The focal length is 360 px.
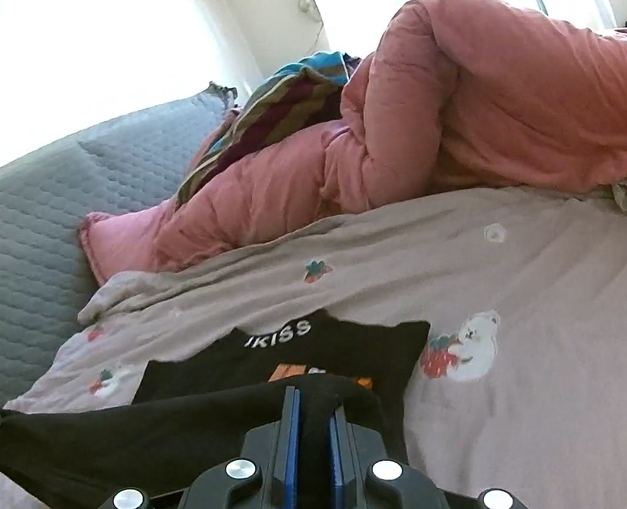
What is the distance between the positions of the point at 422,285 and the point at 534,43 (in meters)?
0.347

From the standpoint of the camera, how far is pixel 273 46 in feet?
8.570

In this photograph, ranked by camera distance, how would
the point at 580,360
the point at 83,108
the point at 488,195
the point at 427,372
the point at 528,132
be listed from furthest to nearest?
the point at 83,108 > the point at 488,195 > the point at 528,132 > the point at 427,372 > the point at 580,360

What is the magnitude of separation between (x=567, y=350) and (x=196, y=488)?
32.2 cm

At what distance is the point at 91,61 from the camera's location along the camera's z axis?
138.7 cm

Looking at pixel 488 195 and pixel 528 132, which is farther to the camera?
pixel 488 195

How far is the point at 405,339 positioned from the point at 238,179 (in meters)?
0.519

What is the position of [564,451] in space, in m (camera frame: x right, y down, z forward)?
(0.178, 0.129, 0.180)

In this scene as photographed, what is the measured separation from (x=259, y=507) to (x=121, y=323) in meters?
0.827

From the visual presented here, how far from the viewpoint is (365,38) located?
232.5 cm

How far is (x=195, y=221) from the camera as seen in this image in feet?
2.411

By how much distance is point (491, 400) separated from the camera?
10.11 inches

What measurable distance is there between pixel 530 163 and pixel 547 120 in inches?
3.91

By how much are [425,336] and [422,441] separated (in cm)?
12.3

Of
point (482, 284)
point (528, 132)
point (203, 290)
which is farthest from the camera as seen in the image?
point (203, 290)

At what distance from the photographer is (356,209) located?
2.095 feet

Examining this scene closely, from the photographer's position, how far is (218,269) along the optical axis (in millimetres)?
737

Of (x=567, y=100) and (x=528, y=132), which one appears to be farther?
(x=528, y=132)

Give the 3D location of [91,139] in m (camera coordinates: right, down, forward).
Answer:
(-0.825, -0.468, 1.132)

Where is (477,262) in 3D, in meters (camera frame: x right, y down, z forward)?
(0.210, 0.005, 0.432)

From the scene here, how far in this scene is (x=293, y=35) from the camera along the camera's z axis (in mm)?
2506

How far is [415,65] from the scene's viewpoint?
1.536ft

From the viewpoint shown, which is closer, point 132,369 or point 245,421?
point 245,421
